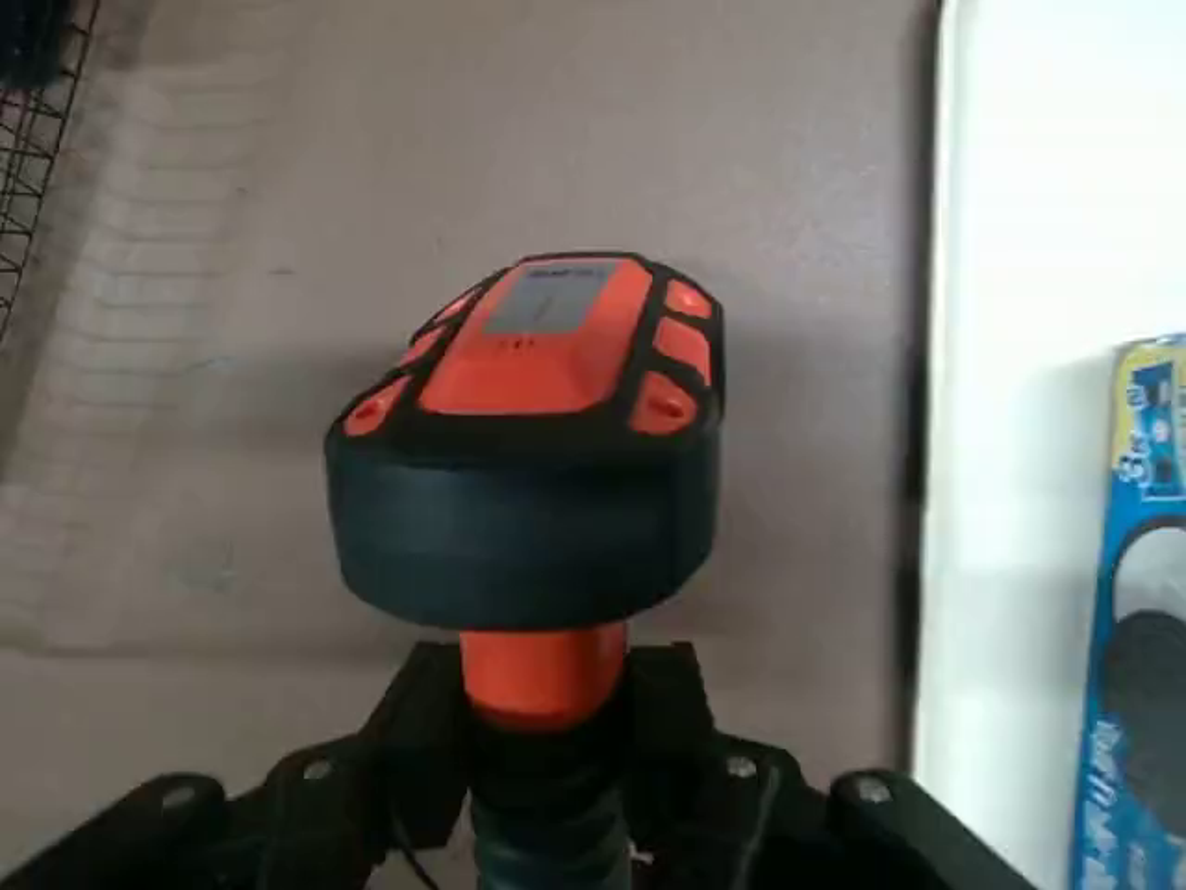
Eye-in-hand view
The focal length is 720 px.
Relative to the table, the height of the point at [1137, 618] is 1.7 centimeters.
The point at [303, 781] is 13.5 centimeters above the table.
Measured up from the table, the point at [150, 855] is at 15.2 centimeters.
